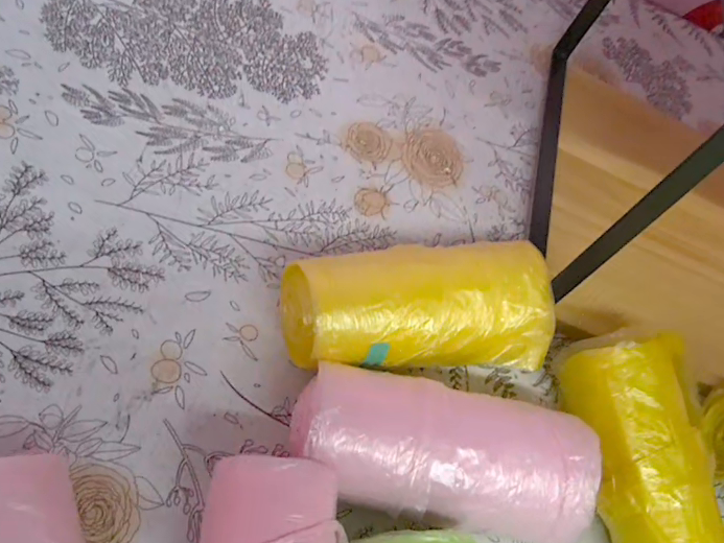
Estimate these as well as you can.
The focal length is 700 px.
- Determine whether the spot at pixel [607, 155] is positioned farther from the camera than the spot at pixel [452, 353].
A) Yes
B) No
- A
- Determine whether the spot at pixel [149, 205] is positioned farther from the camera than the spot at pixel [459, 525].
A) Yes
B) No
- A
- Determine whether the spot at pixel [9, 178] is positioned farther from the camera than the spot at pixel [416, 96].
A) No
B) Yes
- A
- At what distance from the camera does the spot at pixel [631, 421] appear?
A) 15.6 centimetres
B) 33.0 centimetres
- B
